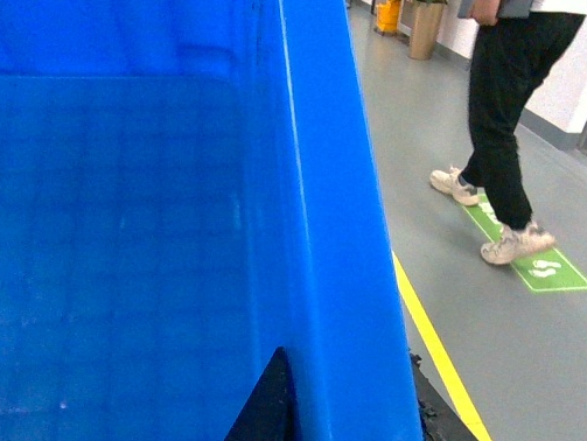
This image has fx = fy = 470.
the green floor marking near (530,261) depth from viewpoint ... 1.87 m
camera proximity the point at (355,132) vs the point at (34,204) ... The point at (355,132)
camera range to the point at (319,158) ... 0.08 m
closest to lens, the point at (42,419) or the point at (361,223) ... The point at (361,223)
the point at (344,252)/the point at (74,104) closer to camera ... The point at (344,252)
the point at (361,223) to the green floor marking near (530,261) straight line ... 2.03 m
